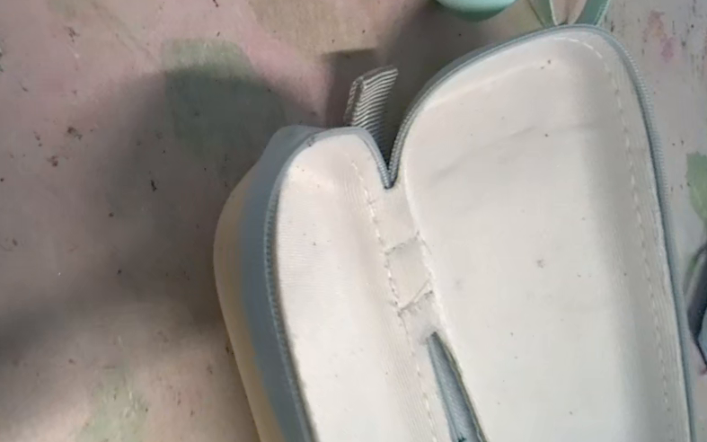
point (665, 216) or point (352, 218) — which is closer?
point (352, 218)

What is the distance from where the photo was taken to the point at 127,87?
0.130m

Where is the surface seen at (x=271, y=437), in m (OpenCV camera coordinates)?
(-0.020, 0.047, 0.144)

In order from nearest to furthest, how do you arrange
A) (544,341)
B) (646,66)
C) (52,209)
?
(52,209), (544,341), (646,66)

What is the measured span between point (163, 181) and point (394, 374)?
0.293ft

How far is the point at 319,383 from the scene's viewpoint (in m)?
0.170

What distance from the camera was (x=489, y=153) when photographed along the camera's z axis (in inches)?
8.17

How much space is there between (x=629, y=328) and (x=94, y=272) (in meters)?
0.183

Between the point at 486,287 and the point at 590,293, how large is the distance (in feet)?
0.129

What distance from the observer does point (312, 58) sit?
17.0 centimetres

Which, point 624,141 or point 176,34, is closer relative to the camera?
point 176,34

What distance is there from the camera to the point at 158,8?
0.135m

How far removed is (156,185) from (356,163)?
5.5 cm

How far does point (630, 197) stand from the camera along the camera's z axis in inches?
8.72

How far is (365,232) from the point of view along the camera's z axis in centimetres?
17.7

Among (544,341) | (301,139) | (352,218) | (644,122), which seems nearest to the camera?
(301,139)

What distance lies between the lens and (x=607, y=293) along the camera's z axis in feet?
0.770

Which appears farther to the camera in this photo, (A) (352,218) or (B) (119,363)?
(A) (352,218)

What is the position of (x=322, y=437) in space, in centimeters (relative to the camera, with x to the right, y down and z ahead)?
(-1.0, 5.5, 17.2)

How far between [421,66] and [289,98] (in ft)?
0.179

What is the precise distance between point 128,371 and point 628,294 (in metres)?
0.170

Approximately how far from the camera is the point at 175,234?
0.466 feet

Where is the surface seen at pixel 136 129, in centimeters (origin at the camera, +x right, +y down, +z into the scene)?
(-5.1, -2.0, 13.3)
